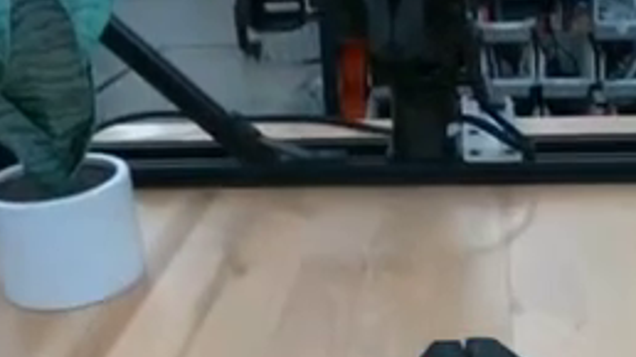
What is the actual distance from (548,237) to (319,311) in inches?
7.21

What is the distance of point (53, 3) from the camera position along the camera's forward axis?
0.449 m

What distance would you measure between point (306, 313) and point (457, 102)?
0.259 meters

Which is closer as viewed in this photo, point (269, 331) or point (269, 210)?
point (269, 331)

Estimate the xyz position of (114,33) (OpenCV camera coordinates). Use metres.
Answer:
(-0.158, -0.113, 0.654)

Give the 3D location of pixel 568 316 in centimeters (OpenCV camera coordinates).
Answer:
(15.0, 8.2, 46.3)

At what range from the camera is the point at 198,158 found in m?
0.728

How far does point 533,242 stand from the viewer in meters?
0.559

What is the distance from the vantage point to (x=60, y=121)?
19.62 inches

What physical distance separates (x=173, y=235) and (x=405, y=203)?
0.597 ft

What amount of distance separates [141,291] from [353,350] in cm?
16.2

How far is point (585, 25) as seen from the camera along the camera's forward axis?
2170mm

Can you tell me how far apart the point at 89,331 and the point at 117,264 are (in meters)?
0.054

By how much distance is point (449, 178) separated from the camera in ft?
2.187

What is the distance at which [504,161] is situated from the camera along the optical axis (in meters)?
0.660

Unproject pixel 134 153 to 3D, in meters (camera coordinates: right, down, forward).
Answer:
(-0.166, -0.021, 0.750)

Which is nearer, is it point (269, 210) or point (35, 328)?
point (35, 328)

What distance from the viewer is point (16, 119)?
1.587 feet

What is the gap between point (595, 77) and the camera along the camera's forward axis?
2.182 metres

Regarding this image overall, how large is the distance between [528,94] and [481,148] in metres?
1.570
